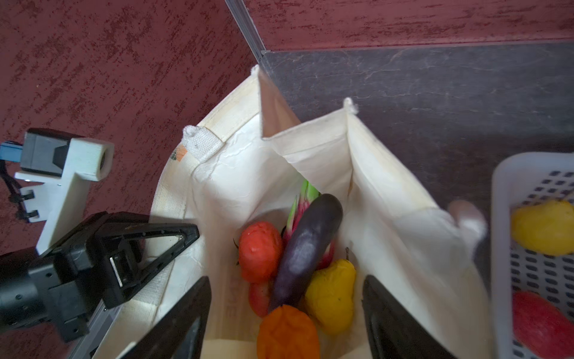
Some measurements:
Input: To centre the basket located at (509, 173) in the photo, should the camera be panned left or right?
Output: right
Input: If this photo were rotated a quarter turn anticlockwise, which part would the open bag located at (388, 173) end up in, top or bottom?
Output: top
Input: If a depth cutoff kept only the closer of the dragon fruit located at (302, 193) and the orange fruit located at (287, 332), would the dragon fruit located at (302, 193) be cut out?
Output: yes
